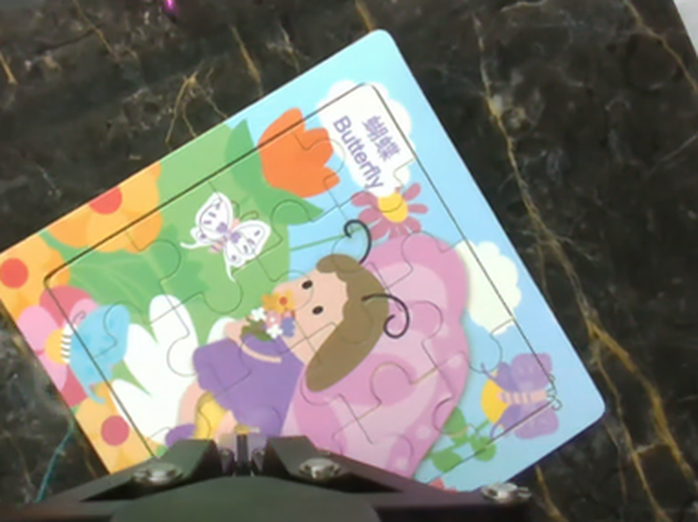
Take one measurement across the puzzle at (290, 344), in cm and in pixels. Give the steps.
True span ≈ 14.6 cm
Endpoints: (103, 456), (496, 222)
Span in pixels = √((496 - 103)² + (456 - 222)²) = 457 px
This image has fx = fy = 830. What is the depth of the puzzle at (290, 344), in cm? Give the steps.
Depth = focal length · true span / span in pixels = 830 · 14.6 / 457 = 26.5 cm
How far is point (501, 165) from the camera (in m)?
0.273
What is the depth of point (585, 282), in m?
0.277
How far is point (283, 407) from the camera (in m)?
0.264
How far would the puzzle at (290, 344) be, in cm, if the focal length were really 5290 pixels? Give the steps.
Depth = focal length · true span / span in pixels = 5290 · 14.6 / 457 = 169.0 cm
